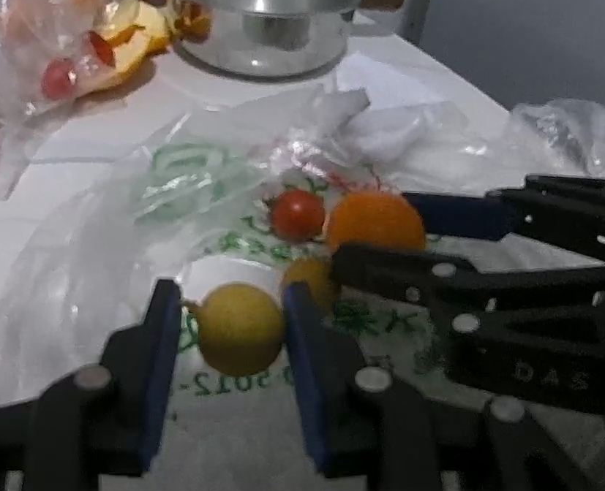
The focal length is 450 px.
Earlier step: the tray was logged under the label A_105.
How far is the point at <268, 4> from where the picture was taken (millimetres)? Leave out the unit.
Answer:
293
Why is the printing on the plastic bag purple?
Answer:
The printing on the bag is mostly green, not purple.
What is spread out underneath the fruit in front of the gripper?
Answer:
The fruit is on a crumpled, see-through plastic bag laid over a white surface.
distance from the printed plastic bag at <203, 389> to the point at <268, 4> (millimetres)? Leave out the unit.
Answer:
266
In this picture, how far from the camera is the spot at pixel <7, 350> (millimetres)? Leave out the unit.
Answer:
144
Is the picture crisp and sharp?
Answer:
No, the picture looks rather soft and grainy.
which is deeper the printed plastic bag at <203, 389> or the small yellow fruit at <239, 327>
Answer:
printed plastic bag
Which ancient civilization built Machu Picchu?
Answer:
The Inca
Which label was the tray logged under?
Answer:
A_105
